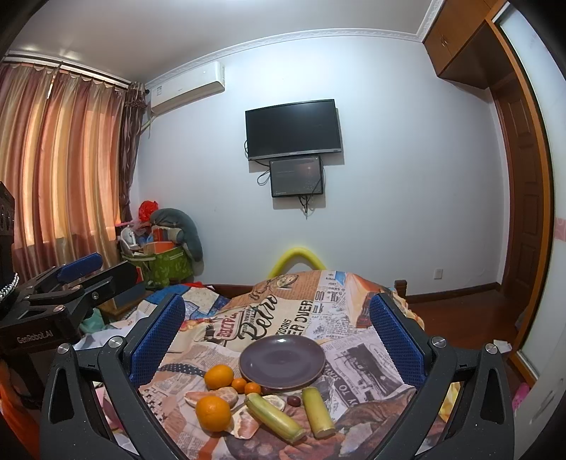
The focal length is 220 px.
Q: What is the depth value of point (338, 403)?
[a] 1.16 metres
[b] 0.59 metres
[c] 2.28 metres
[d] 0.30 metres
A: d
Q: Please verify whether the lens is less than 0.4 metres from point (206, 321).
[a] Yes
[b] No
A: b
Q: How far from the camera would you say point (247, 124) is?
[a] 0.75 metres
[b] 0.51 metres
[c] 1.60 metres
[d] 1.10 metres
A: c
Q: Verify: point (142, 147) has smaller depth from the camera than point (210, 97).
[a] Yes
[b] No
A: b
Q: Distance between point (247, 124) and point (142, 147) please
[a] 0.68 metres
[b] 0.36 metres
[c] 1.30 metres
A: c
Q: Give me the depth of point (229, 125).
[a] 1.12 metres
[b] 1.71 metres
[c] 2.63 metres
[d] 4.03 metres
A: b
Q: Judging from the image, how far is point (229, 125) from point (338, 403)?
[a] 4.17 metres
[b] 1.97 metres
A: b
